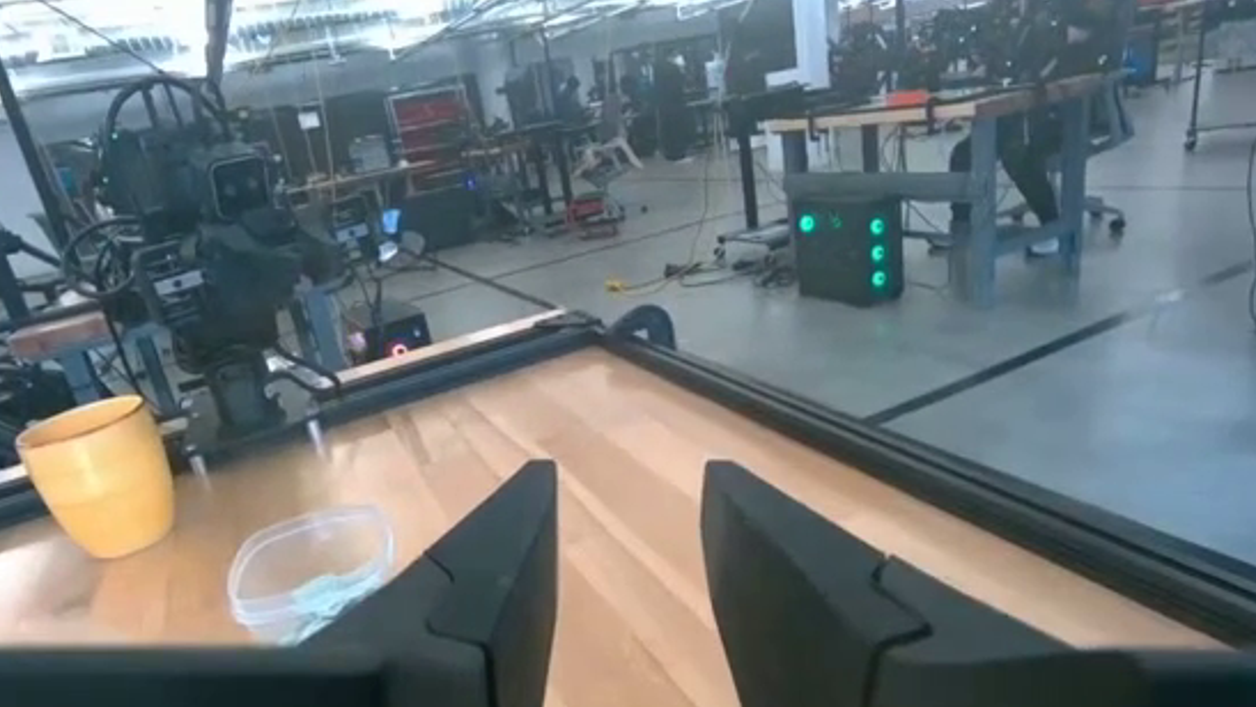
Figure out the length of the orange cup located at [95, 460]. No need to be exact. Tell me briefly. Answer: Probably 0.12 meters.
Need depth of the orange cup located at [95, 460] from the camera. No need to be exact. Answer in a sentence. Answer: Its depth is about 0.52 meters.
